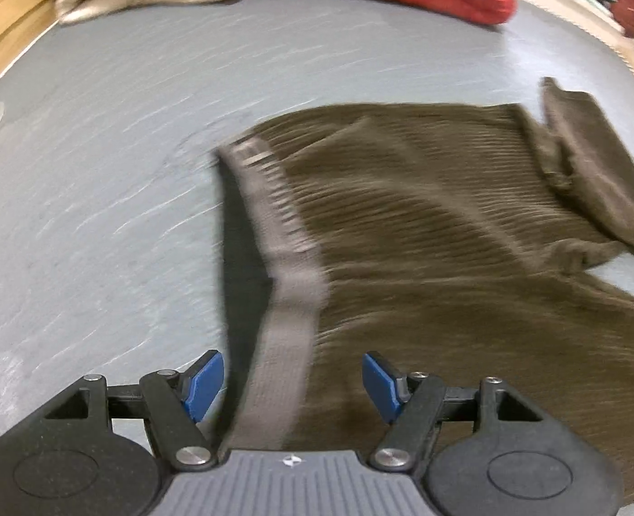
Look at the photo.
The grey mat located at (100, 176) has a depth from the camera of 29 cm.
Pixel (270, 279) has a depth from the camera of 24 cm.
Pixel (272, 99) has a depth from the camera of 34 cm.
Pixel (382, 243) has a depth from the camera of 26 cm.
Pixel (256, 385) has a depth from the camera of 20 cm.
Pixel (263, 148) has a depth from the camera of 30 cm.
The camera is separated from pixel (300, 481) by 5 cm.
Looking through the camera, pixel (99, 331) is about 22 cm away.
